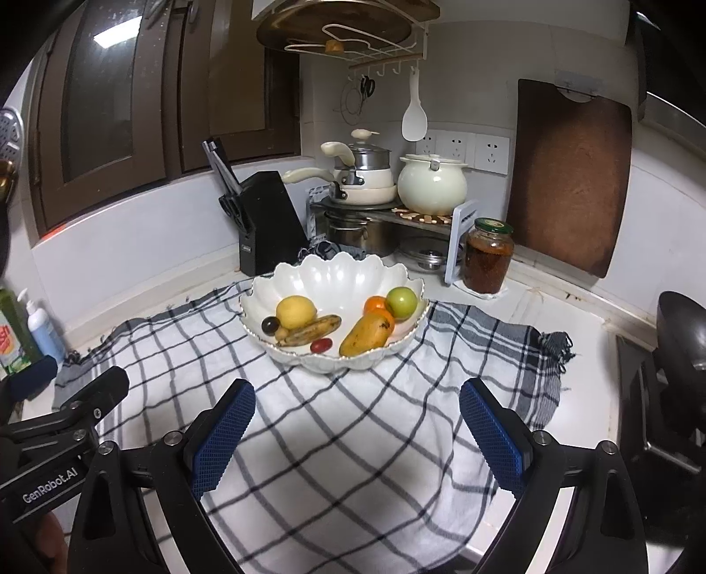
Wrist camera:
foreground pick, point x=386, y=105 vs point x=240, y=522 ... Point x=240, y=522
depth of point x=457, y=388 ... 312 mm
lens-to-point x=209, y=276 distance ... 590 mm
distant one of point x=280, y=311, point x=550, y=291 ... Point x=550, y=291
camera-to-point x=282, y=100 distance ... 596 mm
Distance (point x=550, y=291, point x=282, y=100) ... 867 mm
range point x=209, y=276 to point x=457, y=388 ... 582 mm
